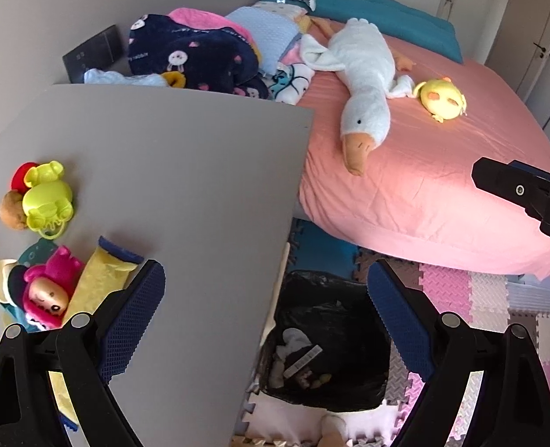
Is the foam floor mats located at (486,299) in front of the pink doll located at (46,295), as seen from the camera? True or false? false
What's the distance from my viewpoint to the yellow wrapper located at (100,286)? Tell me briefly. 15.4cm or so.
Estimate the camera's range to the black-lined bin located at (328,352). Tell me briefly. About 80.8cm.
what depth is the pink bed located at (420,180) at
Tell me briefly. Roughly 70.6cm from the viewpoint.
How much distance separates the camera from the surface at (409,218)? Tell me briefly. 81.2cm.
